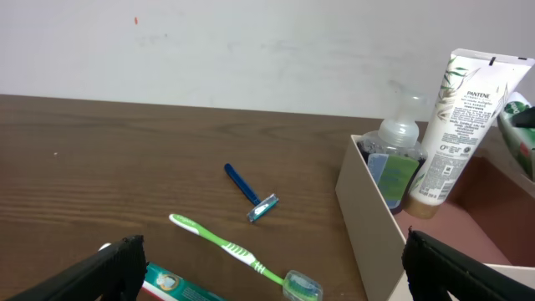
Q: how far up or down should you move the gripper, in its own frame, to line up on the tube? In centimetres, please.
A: 2.0 cm up.
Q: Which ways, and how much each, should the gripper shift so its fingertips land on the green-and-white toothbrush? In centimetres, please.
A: Shift 2.9 cm to the right, 14.3 cm down and 9.1 cm forward.
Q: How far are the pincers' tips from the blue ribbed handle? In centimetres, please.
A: approx 28.4 cm
